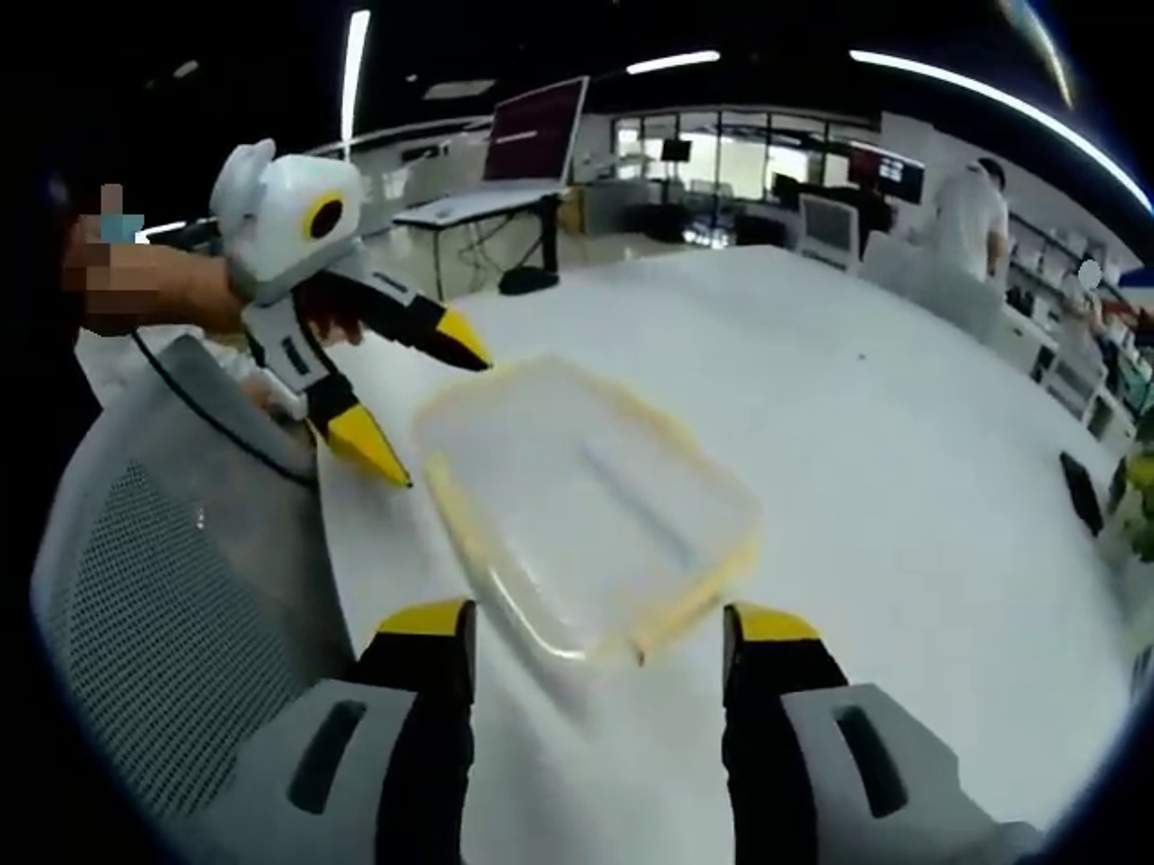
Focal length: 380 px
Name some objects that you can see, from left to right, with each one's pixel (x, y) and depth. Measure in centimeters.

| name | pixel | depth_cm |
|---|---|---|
| white desk | [514, 197] | 58.6 |
| computer monitor | [531, 136] | 59.2 |
| clear plastic tray | [592, 523] | 22.7 |
| computer monitor | [673, 150] | 367.3 |
| computer monitor | [785, 188] | 327.2 |
| white office chair | [828, 227] | 167.4 |

